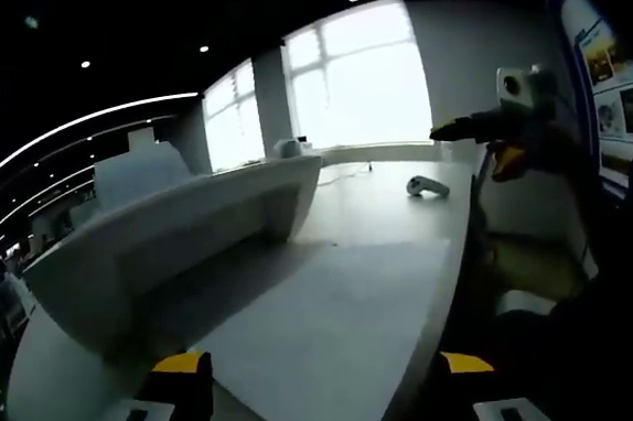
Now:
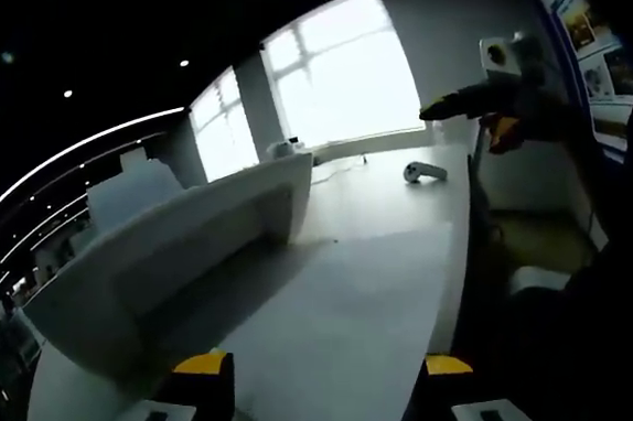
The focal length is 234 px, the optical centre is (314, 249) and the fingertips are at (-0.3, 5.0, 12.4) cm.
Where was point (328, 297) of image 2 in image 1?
[322, 296]
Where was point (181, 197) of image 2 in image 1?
[194, 184]
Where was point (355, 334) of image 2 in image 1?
[346, 334]
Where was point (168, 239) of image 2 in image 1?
[173, 224]
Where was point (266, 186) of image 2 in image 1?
[274, 184]
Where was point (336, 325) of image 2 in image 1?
[328, 324]
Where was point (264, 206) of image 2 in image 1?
[269, 203]
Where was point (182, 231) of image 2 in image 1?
[188, 218]
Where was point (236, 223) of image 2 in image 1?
[241, 216]
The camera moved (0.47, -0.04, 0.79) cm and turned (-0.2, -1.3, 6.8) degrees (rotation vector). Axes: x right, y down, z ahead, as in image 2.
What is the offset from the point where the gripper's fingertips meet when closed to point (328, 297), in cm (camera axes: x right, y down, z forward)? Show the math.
Same point in image 1: (322, 296)
Lens distortion: small
Without the rotation = (322, 296) rotated by (0.2, 1.3, -6.8) degrees = (333, 294)
Disparity in x = 333 - 328 = 5 px, too small to triangulate
Estimated depth ≈ 18.4 cm
Right of the camera = (x - centre x) × depth / focal length = (328 - 314) × 18.4 / 234 = 1.1 cm
Down from the camera = (y - centre y) × depth / focal length = (297 - 249) × 18.4 / 234 = 3.8 cm
Offset = (right, down, depth) - fingertips = (1.1, 3.8, 18.4) - (-0.3, 5.0, 12.4) = (1.4, -1.2, 6.0) cm
Would closing now pinch that exact spot? no
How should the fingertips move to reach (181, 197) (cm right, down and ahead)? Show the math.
Same point in image 1: (194, 184)
Lens distortion: too large to triangulate
Estimated depth ≈ 18.1 cm
Right of the camera ≈ -11.9 cm
Down from the camera ≈ -4.6 cm
Offset = (right, down, depth) - fingertips = (-11.9, -4.6, 18.1) - (-0.3, 5.0, 12.4) = (-11.6, -9.6, 5.7) cm
Would closing now pinch that exact spot? no
